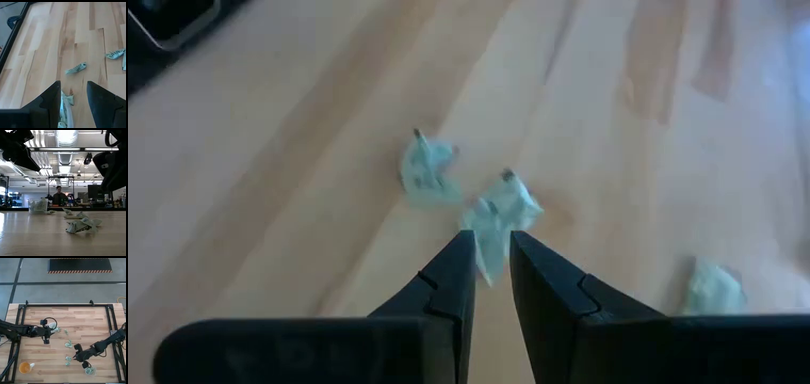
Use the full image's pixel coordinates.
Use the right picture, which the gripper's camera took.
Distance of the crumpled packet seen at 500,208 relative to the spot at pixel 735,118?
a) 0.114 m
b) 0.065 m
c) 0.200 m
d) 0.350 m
c)
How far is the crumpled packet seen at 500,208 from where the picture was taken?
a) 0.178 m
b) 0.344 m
a)
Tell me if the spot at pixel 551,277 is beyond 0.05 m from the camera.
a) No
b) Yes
b)
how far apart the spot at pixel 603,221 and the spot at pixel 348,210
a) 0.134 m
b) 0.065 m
a)
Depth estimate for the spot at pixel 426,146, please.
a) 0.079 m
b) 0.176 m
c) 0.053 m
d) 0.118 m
b)
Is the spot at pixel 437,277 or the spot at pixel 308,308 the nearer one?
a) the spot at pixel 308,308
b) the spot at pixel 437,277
b)
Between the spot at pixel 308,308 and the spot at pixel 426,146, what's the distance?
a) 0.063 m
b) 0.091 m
b)
